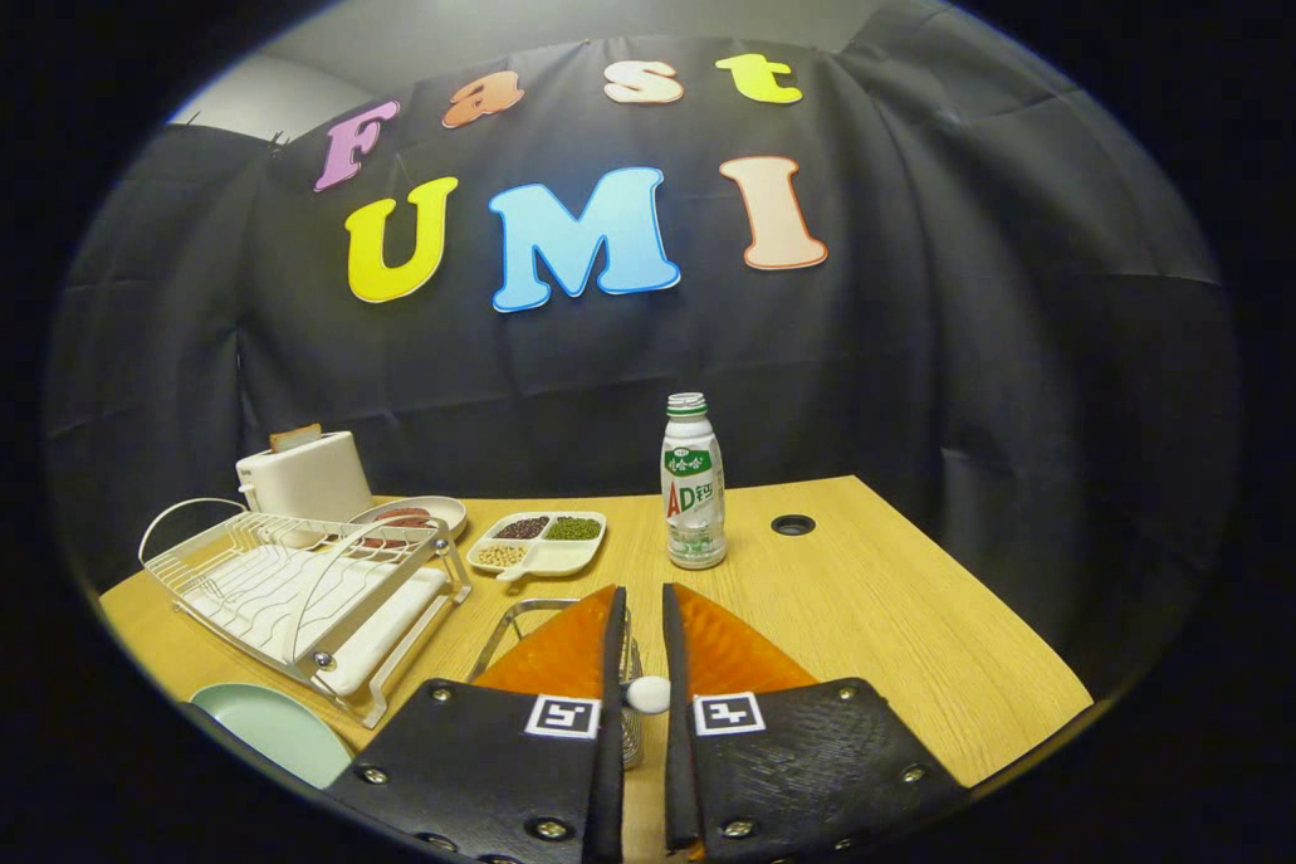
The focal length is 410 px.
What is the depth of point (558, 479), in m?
0.756
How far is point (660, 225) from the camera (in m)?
0.668
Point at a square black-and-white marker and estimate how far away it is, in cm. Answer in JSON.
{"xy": [563, 717], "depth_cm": 6.0}
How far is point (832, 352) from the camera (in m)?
0.696
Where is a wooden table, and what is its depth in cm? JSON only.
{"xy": [878, 611], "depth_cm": 27.5}
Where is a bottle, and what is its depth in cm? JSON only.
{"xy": [693, 479], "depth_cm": 38.1}
